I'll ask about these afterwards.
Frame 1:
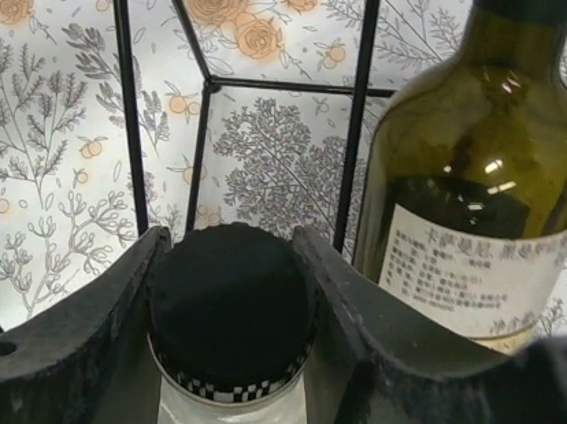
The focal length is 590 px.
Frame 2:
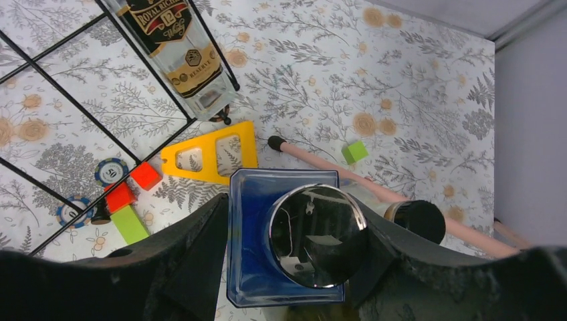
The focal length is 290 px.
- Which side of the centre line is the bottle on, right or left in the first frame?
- right
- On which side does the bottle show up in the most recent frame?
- left
